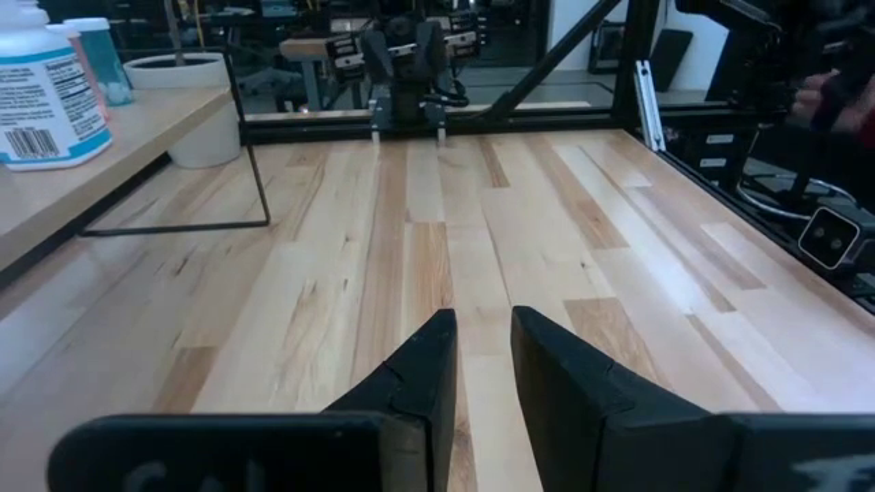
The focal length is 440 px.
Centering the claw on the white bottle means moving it 21.4 centimetres to the left and 3.3 centimetres up.
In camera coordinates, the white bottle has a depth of 23.2 centimetres.
